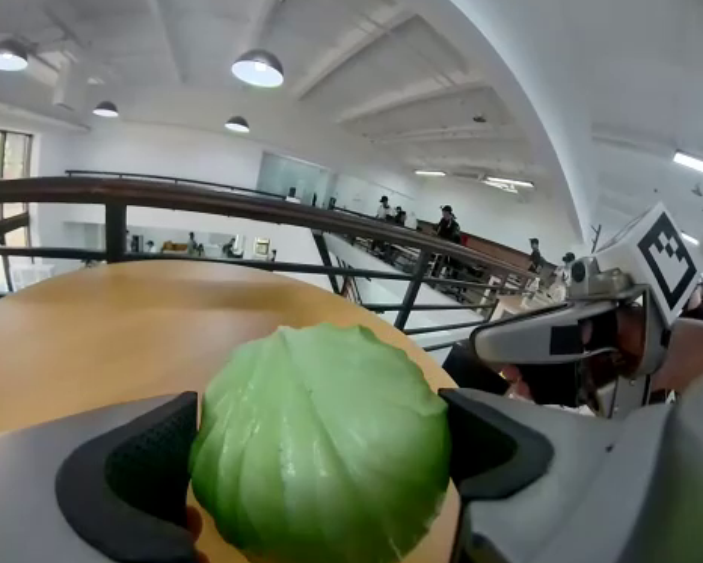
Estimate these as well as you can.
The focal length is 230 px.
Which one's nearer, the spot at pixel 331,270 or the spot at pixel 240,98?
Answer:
the spot at pixel 331,270
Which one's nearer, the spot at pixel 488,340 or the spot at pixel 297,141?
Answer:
the spot at pixel 488,340
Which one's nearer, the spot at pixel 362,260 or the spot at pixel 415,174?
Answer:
the spot at pixel 362,260
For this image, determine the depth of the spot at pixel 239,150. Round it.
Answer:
about 5.0 m
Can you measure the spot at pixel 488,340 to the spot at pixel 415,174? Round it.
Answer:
about 8.6 m
